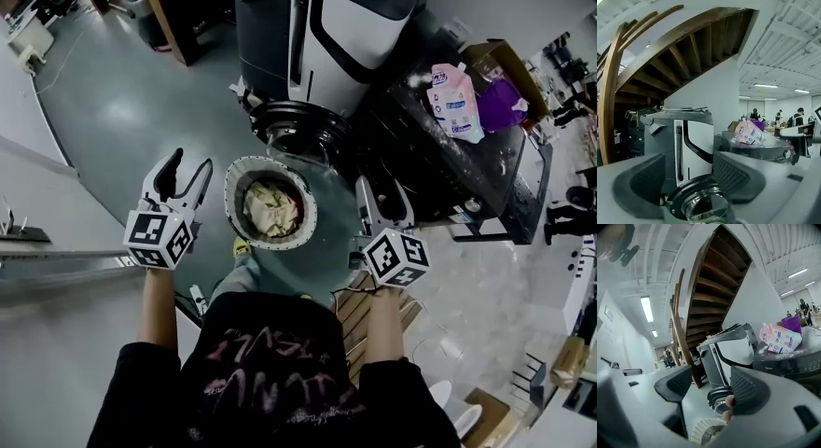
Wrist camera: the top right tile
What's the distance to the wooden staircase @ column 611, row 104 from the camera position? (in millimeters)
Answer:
682mm.
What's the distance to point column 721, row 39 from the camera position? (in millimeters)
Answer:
1206mm.
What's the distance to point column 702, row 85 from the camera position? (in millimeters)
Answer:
1986mm.
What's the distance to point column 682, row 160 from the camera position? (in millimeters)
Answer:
694mm.
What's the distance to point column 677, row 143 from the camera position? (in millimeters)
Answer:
688mm.
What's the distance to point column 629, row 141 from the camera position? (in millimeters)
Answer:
1156mm.
